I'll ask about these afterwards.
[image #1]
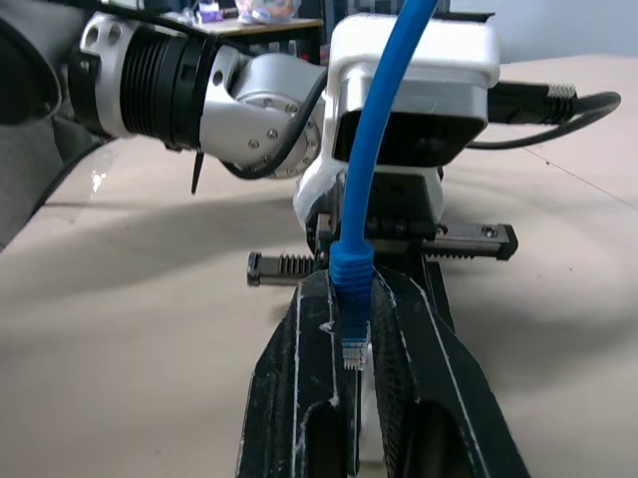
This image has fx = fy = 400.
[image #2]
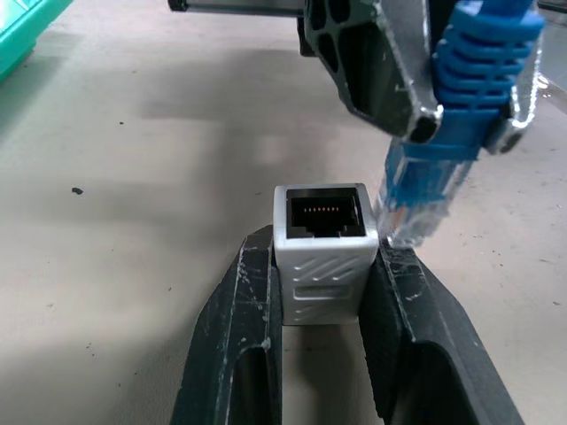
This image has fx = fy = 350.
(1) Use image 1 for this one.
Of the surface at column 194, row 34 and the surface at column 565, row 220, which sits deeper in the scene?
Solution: surface at column 565, row 220
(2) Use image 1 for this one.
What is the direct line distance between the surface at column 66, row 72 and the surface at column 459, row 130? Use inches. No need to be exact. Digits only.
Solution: 7
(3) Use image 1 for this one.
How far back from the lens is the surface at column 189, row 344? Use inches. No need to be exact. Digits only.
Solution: 7
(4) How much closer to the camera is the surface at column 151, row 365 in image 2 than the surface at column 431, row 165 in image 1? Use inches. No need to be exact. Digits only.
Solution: 2
